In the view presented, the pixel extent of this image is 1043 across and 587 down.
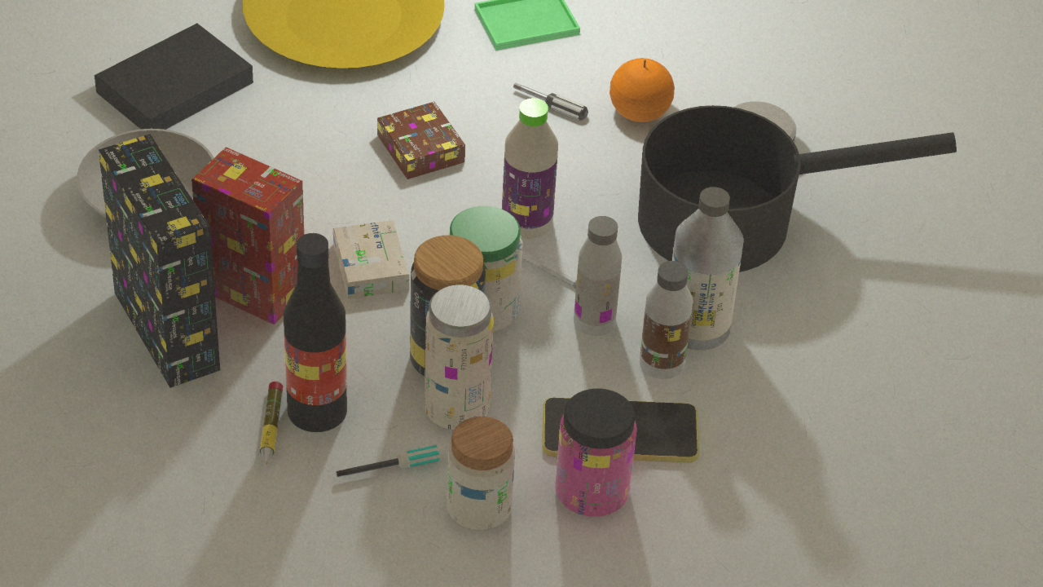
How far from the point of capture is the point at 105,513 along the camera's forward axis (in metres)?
2.26

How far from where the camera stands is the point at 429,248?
2327 millimetres

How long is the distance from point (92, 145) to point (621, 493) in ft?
2.53

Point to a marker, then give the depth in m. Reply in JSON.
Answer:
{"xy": [270, 421], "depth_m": 2.332}

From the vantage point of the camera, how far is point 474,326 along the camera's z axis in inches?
88.60

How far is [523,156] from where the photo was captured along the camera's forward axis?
2.47m

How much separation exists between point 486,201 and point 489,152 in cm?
8.3

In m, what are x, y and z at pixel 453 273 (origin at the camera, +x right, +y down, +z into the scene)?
(-0.067, -0.020, 2.303)

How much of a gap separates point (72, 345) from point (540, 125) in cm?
53.5

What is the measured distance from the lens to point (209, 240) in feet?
7.43

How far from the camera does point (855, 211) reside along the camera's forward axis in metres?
2.61

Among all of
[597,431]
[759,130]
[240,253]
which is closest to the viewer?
[597,431]

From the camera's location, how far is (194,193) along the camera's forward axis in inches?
93.61

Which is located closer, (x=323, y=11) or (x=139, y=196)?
(x=139, y=196)

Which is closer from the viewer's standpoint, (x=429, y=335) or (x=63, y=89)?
(x=429, y=335)

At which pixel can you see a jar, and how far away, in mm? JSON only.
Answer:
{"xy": [458, 355], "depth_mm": 2270}

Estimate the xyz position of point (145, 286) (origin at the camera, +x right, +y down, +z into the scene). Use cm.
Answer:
(-37.3, -0.7, 233.1)

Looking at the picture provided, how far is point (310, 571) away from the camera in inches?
87.35

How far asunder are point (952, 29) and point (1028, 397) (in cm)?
60.3
